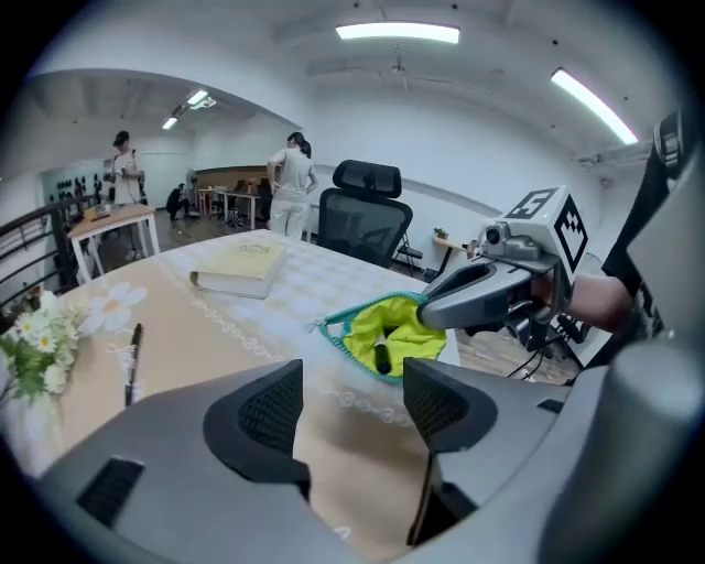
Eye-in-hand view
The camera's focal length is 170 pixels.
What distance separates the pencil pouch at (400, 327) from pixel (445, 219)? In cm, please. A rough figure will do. About 313 centimeters.
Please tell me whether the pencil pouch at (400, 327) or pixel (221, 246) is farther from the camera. I'd go with pixel (221, 246).
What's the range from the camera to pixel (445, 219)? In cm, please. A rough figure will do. 261 centimeters.
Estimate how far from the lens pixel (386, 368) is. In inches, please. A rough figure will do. Close to 5 inches.
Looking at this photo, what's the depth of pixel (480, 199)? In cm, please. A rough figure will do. Looks like 222 centimeters.
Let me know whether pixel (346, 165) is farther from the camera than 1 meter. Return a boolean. False
